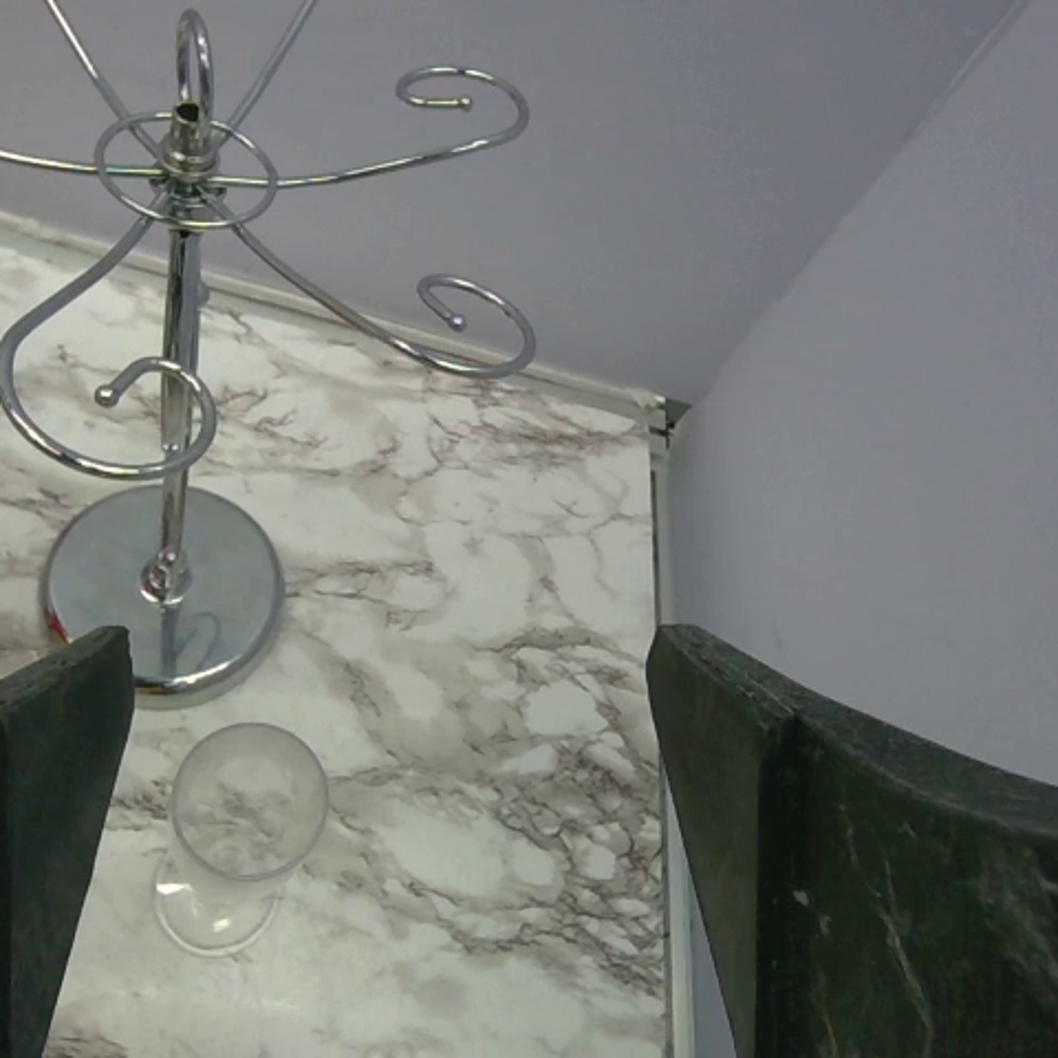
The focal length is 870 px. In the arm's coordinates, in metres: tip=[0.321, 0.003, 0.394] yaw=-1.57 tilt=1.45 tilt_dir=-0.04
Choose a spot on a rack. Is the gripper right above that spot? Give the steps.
Rack: pixel (195, 596)
Where the gripper would land: (226, 937)
Gap right in the image ≈ -0.040 m
Gap up in the image ≈ 0.187 m
Image right, in the arm's axes = (cos(yaw), sin(yaw)) = (cos(-1.57), sin(-1.57)) = (0.001, -1.000)
Image up, in the arm's axes = (-sin(yaw), cos(yaw)) = (1.000, 0.001)
Move = gap right × image right + gap up × image up = -0.040 × (0.001, -1.000) + 0.187 × (1.000, 0.001) = (0.187, 0.040) m
Target = tip + move = (0.321, 0.003) + (0.187, 0.040) = (0.508, 0.043) m
Length of the move = √(0.187² + 0.040²) = 0.191 m
Lined up (within 0.02 m)? 0.191 ≥ 0.02, so no
